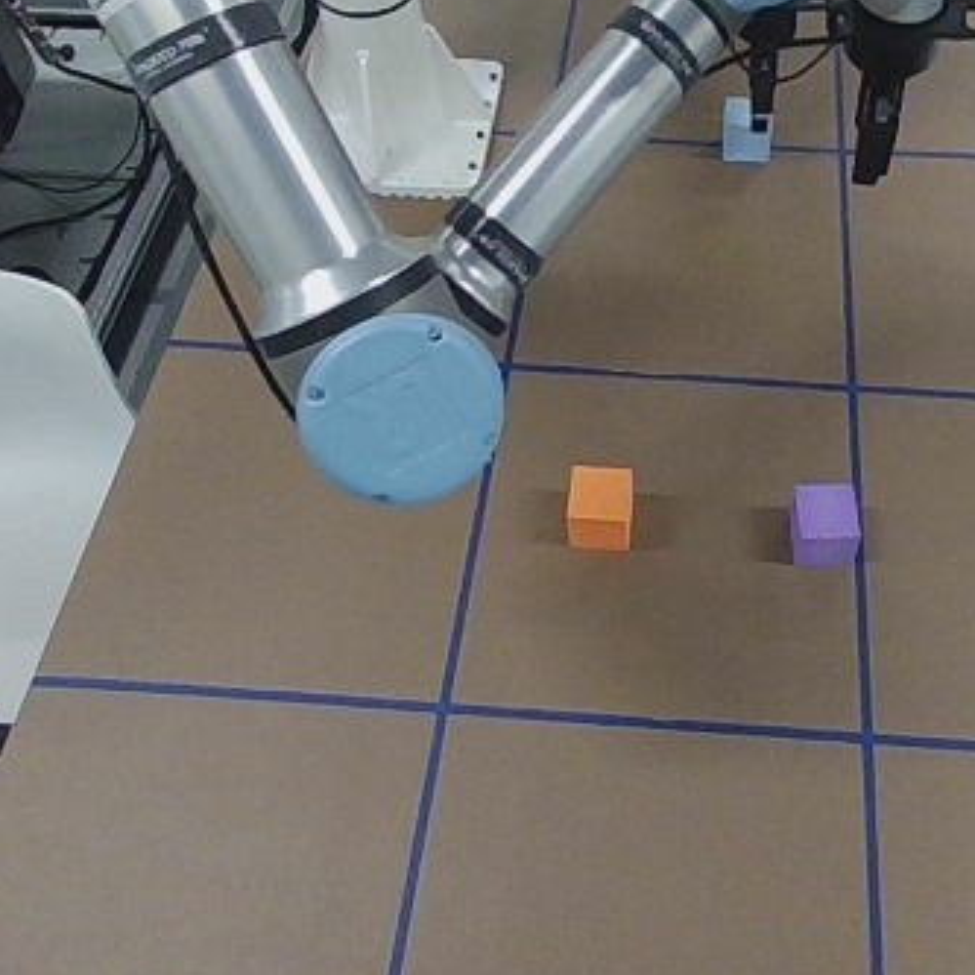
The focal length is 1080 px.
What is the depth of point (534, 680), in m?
1.03
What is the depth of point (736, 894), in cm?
92.6
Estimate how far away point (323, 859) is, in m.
0.94
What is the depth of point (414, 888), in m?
0.93
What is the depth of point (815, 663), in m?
1.04
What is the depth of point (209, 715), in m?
1.01
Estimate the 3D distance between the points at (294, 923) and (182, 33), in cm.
72.2
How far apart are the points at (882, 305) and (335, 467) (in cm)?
84.4
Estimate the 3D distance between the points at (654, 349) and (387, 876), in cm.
62.0
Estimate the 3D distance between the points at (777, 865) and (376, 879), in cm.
34.7
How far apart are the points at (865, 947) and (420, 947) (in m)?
0.37
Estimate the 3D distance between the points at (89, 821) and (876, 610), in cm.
75.0
